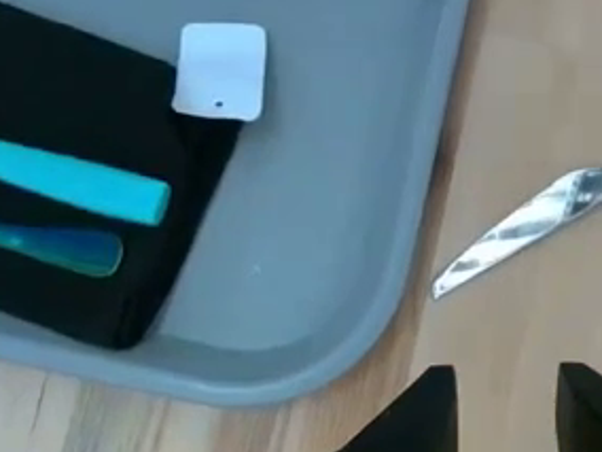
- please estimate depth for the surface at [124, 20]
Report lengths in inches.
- 12.9 inches
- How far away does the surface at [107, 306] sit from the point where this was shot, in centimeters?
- 29.3 centimeters
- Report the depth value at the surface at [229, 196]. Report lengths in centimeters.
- 30.3 centimeters
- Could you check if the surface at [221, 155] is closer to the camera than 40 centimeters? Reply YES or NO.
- YES
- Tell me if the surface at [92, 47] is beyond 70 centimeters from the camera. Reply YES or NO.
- NO
